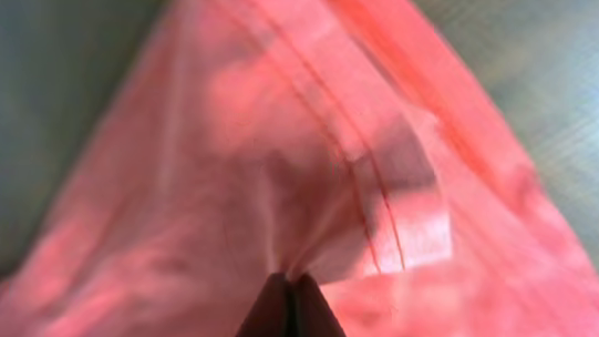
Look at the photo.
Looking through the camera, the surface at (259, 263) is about 6.5 inches away.
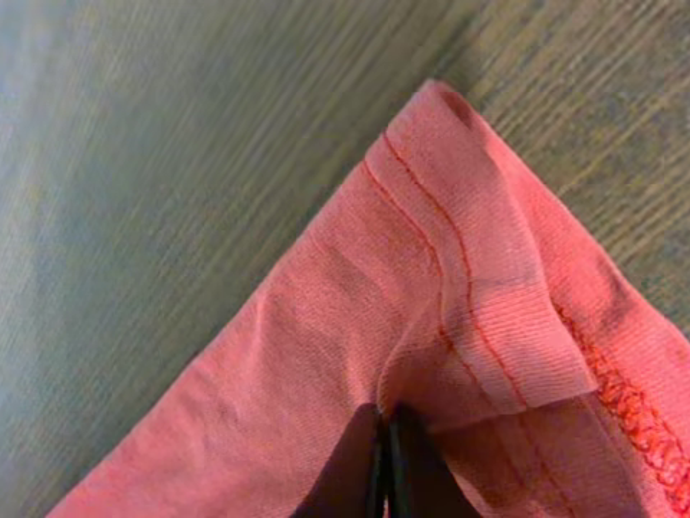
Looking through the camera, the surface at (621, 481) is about 2.9 inches away.
